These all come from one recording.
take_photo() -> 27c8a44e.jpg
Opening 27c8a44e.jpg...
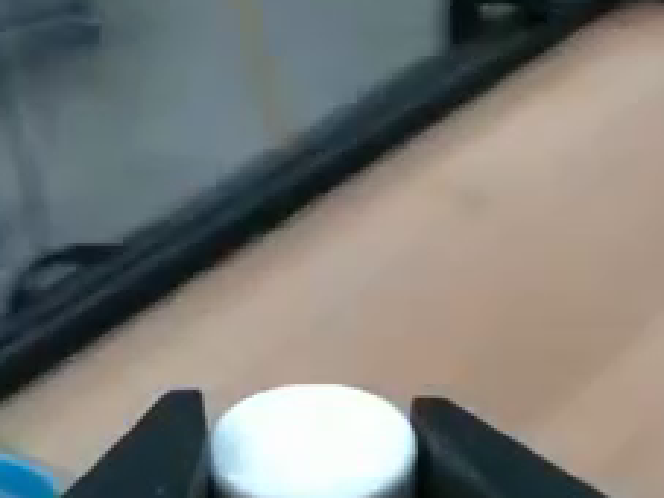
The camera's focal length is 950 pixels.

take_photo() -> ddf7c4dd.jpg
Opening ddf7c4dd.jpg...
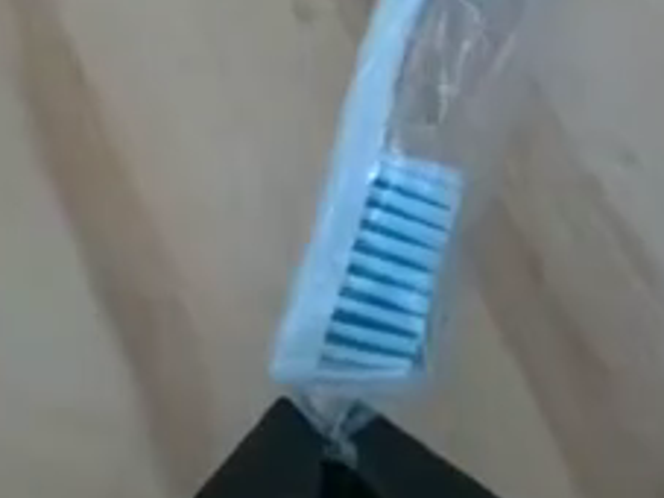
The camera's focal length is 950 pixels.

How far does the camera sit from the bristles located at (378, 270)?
around 0.12 m
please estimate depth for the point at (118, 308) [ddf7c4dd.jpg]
around 0.13 m
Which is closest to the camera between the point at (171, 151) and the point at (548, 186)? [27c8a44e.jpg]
the point at (548, 186)
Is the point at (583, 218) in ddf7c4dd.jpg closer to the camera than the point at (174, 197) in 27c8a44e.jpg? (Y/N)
Y
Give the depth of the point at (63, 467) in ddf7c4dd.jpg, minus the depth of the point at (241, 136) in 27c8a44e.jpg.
-2.16 m
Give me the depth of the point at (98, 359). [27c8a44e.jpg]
around 0.38 m
